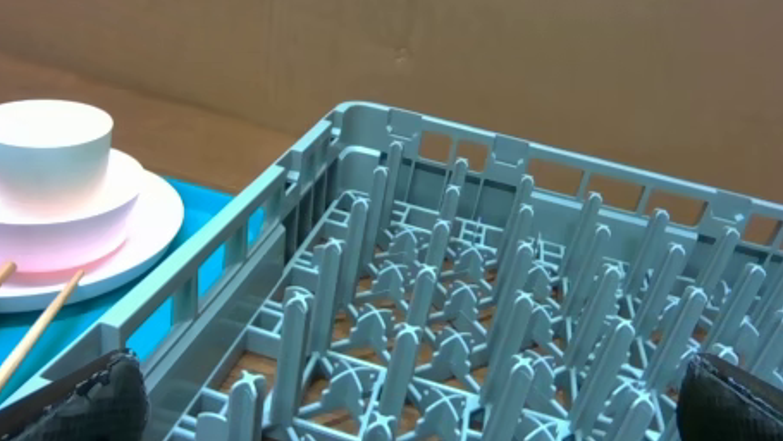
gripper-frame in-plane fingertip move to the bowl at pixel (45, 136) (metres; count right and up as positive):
-0.226, -0.048
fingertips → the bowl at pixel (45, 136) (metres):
0.338
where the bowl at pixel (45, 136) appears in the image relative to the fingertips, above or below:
above
